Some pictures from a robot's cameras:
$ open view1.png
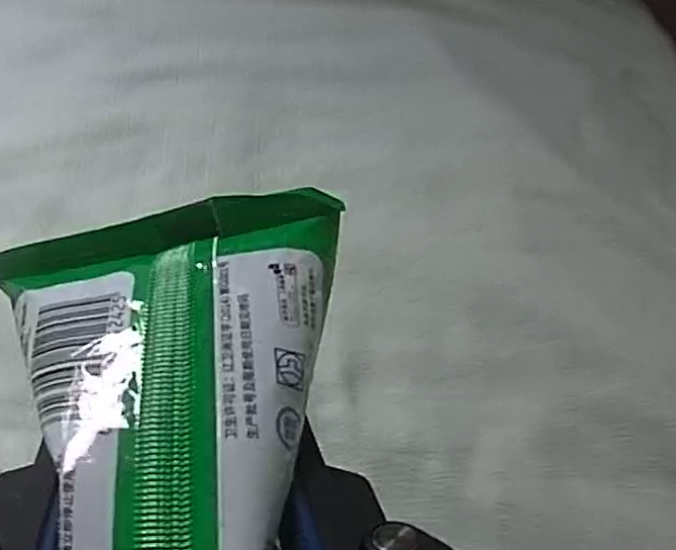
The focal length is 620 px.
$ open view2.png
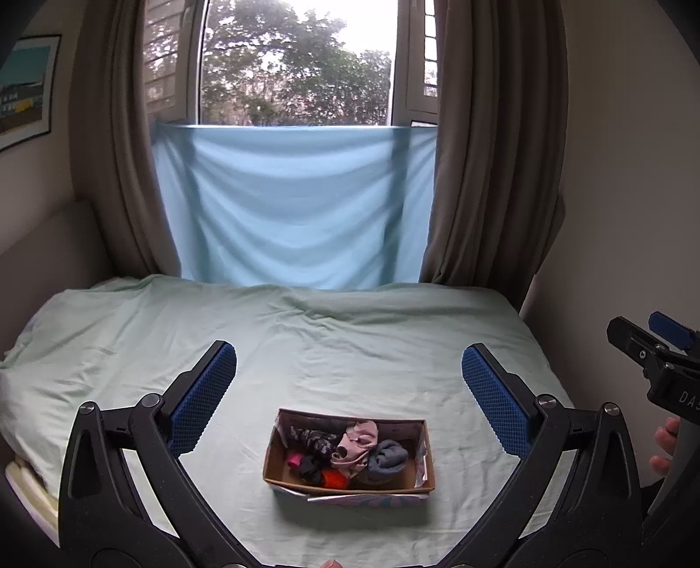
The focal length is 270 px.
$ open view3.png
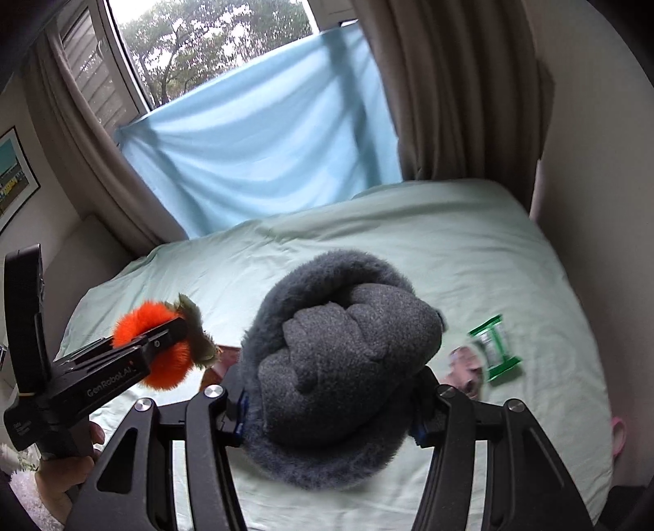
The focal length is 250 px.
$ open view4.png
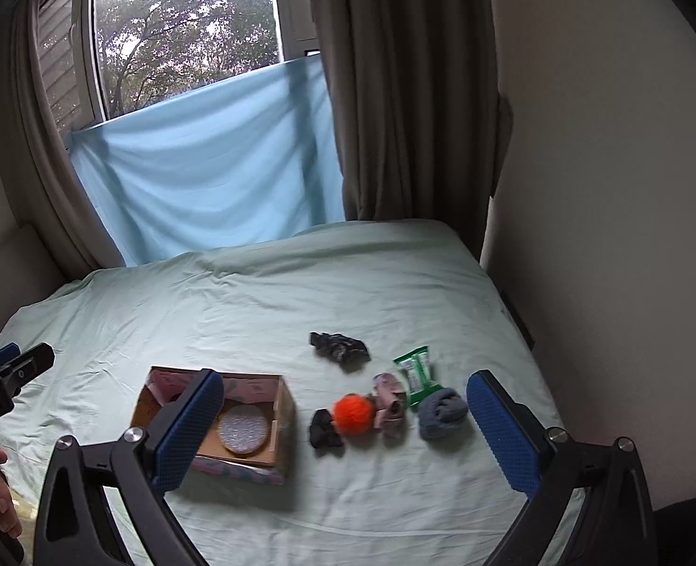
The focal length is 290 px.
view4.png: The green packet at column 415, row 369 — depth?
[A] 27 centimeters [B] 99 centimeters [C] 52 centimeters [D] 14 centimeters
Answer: C
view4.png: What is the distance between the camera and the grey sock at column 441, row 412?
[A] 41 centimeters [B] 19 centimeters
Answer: A
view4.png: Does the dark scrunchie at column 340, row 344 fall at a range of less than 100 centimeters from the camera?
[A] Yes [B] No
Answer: A
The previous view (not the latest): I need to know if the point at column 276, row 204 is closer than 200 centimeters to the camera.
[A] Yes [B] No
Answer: A
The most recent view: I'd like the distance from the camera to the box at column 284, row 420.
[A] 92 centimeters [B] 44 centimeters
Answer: B
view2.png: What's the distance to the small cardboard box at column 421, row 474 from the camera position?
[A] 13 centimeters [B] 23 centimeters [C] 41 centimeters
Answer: C
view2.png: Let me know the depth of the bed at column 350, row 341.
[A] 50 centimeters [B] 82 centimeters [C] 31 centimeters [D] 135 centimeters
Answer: B
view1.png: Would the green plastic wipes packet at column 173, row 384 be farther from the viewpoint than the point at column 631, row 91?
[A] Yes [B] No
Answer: B
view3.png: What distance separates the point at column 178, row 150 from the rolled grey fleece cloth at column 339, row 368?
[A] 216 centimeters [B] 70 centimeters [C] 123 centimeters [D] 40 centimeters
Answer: C
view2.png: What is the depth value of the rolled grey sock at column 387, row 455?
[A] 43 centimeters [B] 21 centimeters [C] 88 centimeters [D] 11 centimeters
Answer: A
